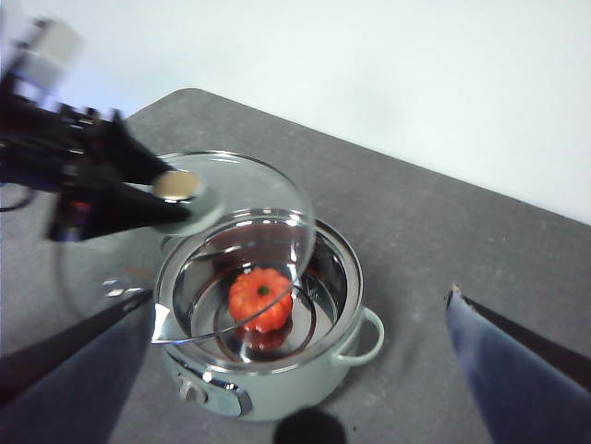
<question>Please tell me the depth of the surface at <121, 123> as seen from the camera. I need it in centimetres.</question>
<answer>36.0 centimetres</answer>
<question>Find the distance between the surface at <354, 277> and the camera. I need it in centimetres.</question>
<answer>48.6 centimetres</answer>
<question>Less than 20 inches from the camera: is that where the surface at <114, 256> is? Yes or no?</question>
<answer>No</answer>
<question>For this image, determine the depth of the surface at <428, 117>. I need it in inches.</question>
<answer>31.2 inches</answer>
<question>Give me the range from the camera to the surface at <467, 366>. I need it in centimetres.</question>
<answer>11.7 centimetres</answer>
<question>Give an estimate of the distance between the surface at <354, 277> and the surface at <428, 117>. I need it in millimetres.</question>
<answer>441 millimetres</answer>
